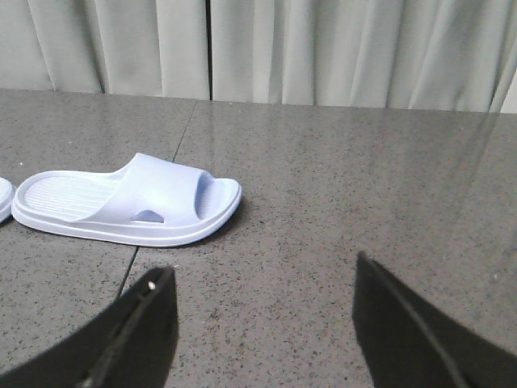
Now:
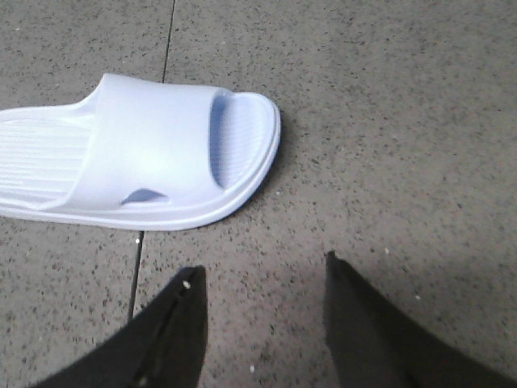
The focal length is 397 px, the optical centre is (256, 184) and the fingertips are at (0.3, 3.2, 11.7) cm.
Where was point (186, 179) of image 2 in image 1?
[177, 207]
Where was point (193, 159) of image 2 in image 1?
[184, 198]
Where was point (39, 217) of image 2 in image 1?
[66, 231]
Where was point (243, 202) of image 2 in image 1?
[211, 232]
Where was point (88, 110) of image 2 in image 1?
[116, 178]
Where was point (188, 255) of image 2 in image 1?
[168, 261]
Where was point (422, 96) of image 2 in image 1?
[332, 198]
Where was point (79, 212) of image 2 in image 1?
[98, 227]
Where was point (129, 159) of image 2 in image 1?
[144, 192]
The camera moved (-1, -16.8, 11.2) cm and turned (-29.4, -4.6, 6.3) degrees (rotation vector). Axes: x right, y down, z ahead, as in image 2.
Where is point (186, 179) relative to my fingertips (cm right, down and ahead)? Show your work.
In image 1: (177, 207)
Lens distortion: small
Corrected for the turn = (177, 207) rotated by (29.4, 4.6, -6.3) degrees = (195, -1)
Disparity in y = -1 - 179 = -180 px
Pixels from centre = -1 - 184 = -185 px
Depth = (focal length * move down - pixels from centre * move ahead) / disparity = (397 * (-16.8) - (-185) * 11.2) / (-180) = (-6669.6 - (-2072)) / (-180) = -4597.6 / (-180) = 25.5 cm
Right of the camera = (x - centre x) * depth / focal length = (186 - 256) * 25.5 / 397 = -4.5 cm
Down from the camera = (y - centre y) * depth / focal length = (179 - 184) * 25.5 / 397 = -0.3 cm
Offset = (right, down, depth) - fingertips = (-4.5, -0.3, 25.5) - (0.3, 3.2, 11.7) = (-4.8, -3.5, 13.8) cm
Between the fingers? no
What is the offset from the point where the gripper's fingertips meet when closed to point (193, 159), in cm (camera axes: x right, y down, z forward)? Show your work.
In image 1: (184, 198)
Lens distortion: small
Corrected for the turn = (184, 198) rotated by (29.4, 4.6, -6.3) degrees = (201, -13)
Disparity in y = -13 - 159 = -172 px
Pixels from centre = -13 - 184 = -197 px
Depth = (focal length * move down - pixels from centre * move ahead) / disparity = (397 * (-16.8) - (-197) * 11.2) / (-172) = (-6669.6 - (-2206.4)) / (-172) = -4463.2 / (-172) = 25.9 cm
Right of the camera = (x - centre x) * depth / focal length = (193 - 256) * 25.9 / 397 = -4.1 cm
Down from the camera = (y - centre y) * depth / focal length = (159 - 184) * 25.9 / 397 = -1.6 cm
Offset = (right, down, depth) - fingertips = (-4.1, -1.6, 25.9) - (0.3, 3.2, 11.7) = (-4.4, -4.8, 14.2) cm
Between the fingers? no
